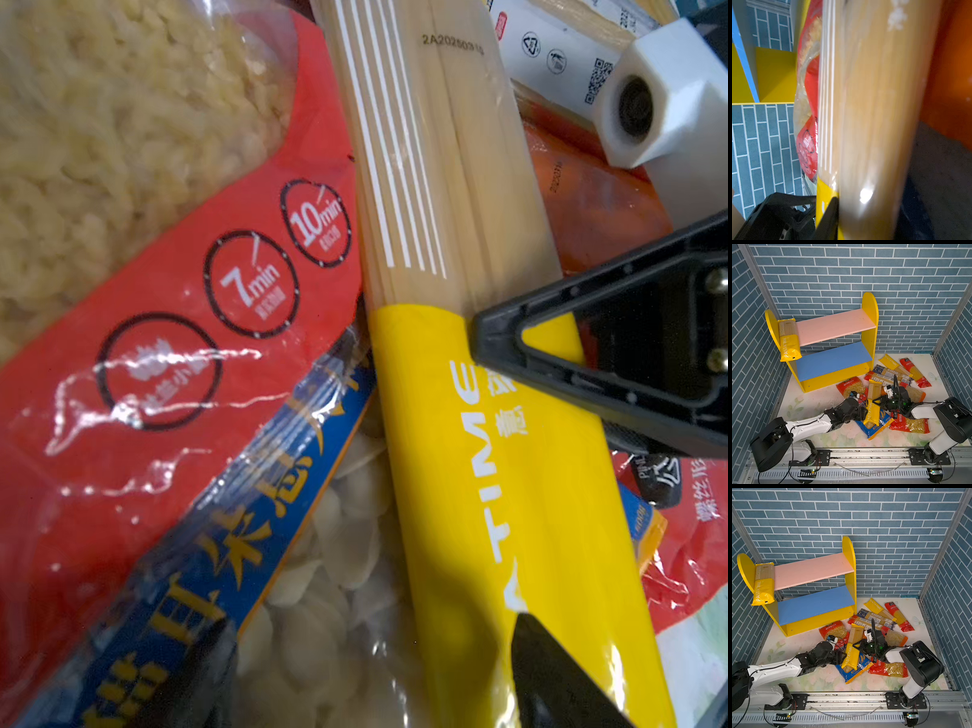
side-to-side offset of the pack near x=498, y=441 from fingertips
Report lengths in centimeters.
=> Right by 3.7 centimeters
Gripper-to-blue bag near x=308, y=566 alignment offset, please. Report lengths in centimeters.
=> Left by 1.6 centimeters, up by 0.1 centimeters
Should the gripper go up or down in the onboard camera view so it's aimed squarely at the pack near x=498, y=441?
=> Up
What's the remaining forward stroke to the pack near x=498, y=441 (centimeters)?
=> 3.6 centimeters
